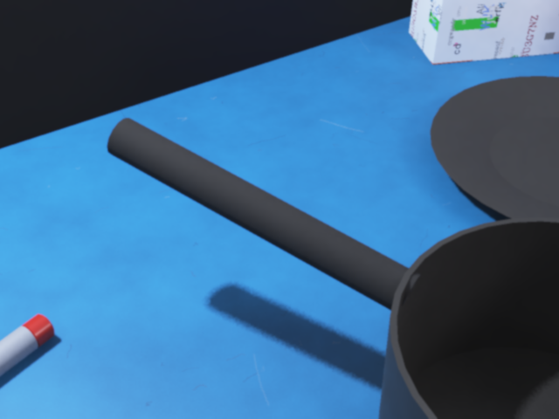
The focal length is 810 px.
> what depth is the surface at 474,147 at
24.3 inches.
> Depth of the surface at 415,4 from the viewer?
30.0 inches.
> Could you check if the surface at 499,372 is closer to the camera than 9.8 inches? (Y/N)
N.
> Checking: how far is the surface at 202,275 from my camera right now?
20.3 inches.
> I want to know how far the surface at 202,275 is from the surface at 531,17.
16.0 inches.
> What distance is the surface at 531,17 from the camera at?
28.6 inches.
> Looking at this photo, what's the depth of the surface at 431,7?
28.5 inches.
